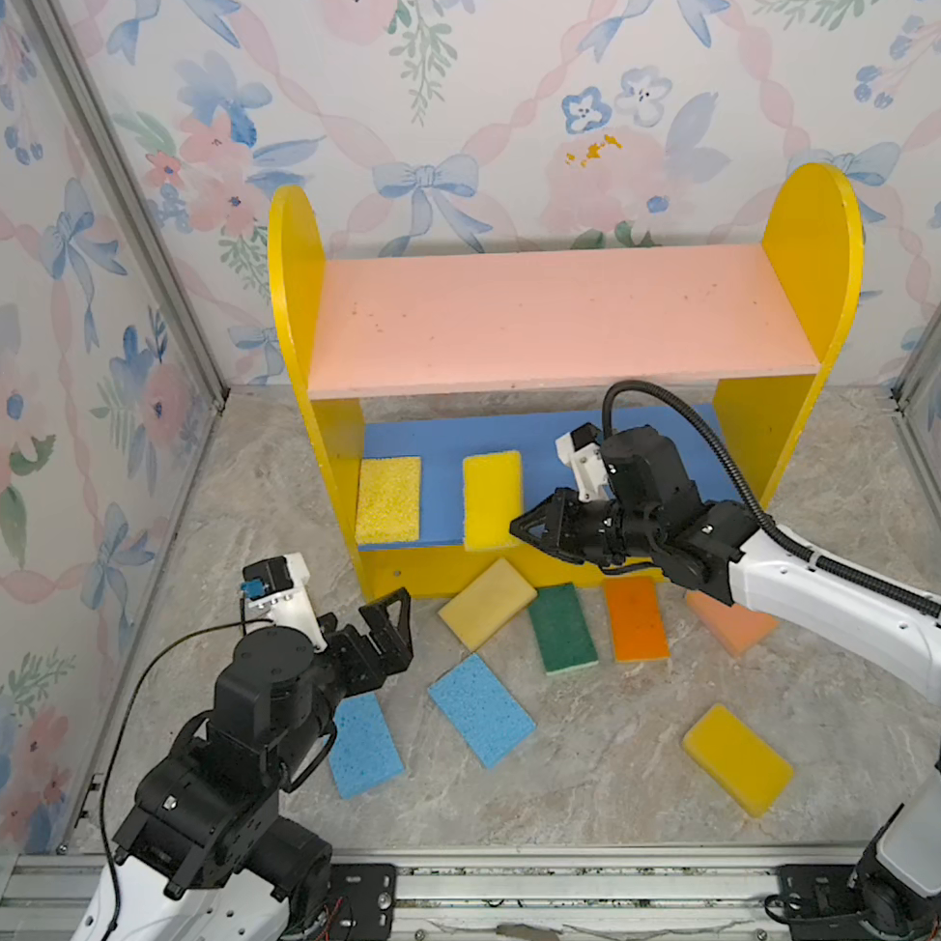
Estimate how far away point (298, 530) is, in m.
1.06
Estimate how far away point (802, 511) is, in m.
1.08
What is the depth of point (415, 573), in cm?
99.2
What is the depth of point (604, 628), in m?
0.96
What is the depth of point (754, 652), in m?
0.94
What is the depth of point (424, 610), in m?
0.97
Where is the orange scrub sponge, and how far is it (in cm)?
(637, 611), 96.2 cm
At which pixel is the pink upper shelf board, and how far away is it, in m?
(732, 328), 0.886 m
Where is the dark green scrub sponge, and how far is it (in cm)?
(556, 617), 94.6 cm
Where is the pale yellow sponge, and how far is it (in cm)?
(499, 594), 96.1 cm
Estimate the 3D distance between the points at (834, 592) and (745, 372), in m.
0.24
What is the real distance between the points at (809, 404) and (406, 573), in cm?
56.1
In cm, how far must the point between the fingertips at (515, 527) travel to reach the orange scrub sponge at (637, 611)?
25.1
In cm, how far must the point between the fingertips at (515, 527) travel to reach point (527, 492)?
4.6
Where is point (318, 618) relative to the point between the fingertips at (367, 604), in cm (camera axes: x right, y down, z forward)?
-4.8, 1.3, -0.8
